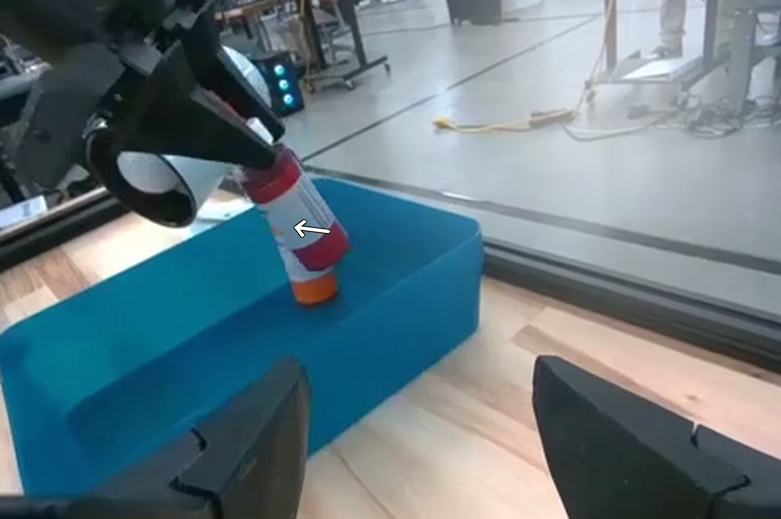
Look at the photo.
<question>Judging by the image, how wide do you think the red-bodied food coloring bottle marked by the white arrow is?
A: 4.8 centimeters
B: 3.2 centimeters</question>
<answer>B</answer>
